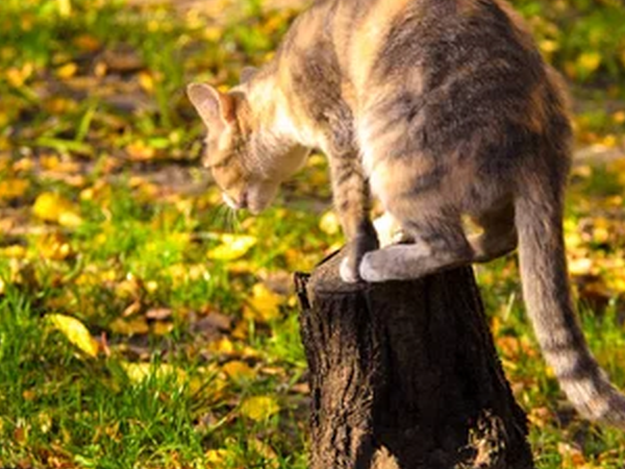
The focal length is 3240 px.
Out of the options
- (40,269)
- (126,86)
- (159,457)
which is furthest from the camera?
(126,86)

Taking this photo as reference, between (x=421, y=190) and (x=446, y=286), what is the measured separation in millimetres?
340

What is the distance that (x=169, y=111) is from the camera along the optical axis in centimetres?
1282

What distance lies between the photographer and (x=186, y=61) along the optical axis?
1363 cm

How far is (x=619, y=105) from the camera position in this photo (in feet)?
43.8

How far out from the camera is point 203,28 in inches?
559

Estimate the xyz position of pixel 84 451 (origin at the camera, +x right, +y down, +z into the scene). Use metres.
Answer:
(-0.56, 0.53, 7.96)

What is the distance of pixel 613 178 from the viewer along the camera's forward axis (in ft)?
39.6

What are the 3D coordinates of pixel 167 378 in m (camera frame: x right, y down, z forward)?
(-0.38, 0.37, 8.40)

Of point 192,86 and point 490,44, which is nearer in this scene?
point 490,44

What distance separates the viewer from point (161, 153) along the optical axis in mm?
12317

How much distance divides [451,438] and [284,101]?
3.81ft

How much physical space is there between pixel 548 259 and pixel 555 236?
0.05 metres

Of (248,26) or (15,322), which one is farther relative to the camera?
(248,26)

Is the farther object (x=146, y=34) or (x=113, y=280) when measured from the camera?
(x=146, y=34)

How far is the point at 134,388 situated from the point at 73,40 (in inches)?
228

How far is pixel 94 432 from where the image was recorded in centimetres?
809

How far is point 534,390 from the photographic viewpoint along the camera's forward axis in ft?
30.4

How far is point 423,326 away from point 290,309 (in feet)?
10.0

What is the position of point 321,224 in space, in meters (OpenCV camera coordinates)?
(0.03, -0.04, 11.06)

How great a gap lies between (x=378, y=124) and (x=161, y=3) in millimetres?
8046

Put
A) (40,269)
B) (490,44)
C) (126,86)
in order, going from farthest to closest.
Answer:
1. (126,86)
2. (40,269)
3. (490,44)

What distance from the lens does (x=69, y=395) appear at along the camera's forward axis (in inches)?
330
